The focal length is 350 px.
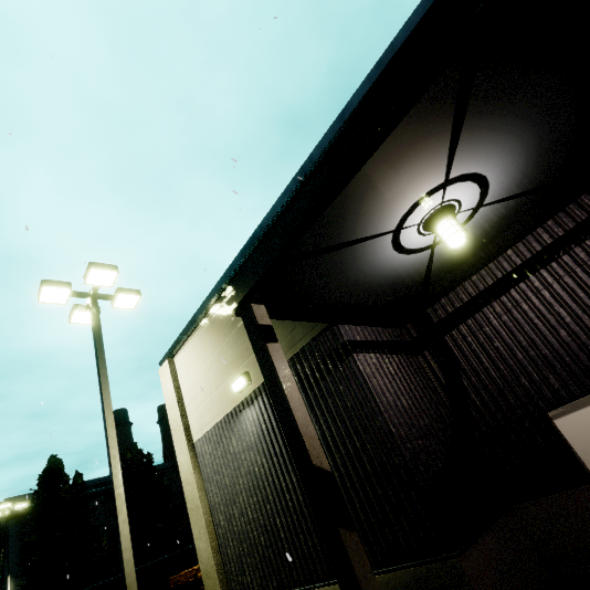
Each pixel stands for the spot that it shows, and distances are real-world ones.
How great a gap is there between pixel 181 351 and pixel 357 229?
728 cm

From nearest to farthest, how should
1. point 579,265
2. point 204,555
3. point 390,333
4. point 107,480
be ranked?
point 579,265 → point 390,333 → point 204,555 → point 107,480

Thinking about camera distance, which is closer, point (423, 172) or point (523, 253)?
point (423, 172)

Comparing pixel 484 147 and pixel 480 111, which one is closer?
pixel 480 111

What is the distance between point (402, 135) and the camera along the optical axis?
123 inches

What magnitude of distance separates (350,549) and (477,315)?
14.9ft

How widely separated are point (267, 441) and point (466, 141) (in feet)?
19.0

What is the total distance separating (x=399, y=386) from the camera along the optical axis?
5.73 m

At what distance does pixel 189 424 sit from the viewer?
8975 millimetres

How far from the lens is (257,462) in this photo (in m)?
6.87

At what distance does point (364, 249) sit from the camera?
429 cm

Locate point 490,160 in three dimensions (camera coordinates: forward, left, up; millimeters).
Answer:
(3854, -2031, 1390)

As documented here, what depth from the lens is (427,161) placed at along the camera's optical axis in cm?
349

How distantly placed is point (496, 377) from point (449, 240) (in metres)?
3.02

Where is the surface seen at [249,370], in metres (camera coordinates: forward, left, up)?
(7.37, 0.99, -1.62)

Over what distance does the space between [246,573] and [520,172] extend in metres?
8.28

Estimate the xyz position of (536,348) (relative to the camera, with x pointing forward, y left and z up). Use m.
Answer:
(5.50, -3.70, -0.84)

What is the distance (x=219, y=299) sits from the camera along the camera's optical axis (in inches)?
335

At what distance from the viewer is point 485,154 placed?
147 inches

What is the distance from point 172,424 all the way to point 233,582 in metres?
3.92

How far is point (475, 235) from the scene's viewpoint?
16.8ft

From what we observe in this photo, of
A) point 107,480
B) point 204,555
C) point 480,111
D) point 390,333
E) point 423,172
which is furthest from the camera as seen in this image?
point 107,480

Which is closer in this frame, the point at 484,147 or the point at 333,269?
the point at 484,147
